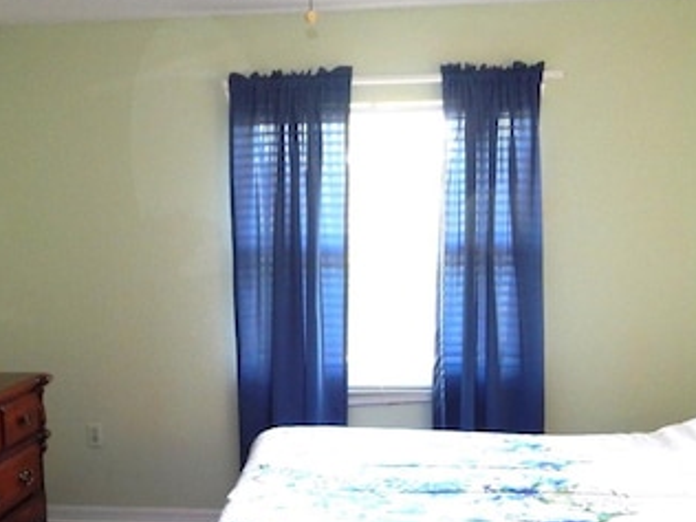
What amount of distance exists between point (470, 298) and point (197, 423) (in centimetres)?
143

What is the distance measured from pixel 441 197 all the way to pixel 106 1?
1688mm

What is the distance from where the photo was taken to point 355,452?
128 inches

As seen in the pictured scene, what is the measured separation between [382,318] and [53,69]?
1.94 m

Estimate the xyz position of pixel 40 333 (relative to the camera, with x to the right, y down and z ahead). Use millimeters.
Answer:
(-1510, 354, 4458)

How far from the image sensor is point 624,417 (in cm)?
438

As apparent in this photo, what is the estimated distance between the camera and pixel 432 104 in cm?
436

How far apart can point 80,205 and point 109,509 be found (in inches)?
59.2

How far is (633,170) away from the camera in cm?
433

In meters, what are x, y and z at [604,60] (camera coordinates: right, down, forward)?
(1.11, -0.86, 4.32)

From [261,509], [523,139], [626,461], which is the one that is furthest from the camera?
[523,139]

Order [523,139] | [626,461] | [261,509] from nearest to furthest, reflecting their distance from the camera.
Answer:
[261,509] < [626,461] < [523,139]

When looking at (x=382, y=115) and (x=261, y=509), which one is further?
(x=382, y=115)

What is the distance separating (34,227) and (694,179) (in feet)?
9.98

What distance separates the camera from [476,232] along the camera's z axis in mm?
4223

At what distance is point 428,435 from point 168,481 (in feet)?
5.11

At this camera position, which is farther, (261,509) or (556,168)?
(556,168)

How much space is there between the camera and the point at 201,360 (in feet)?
14.5

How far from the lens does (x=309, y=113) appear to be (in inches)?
168

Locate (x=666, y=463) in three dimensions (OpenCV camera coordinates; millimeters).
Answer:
(1058, 682, 3179)

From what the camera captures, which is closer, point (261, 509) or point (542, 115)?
point (261, 509)

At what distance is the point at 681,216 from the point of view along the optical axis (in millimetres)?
4336

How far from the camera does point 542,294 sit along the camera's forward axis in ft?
14.0
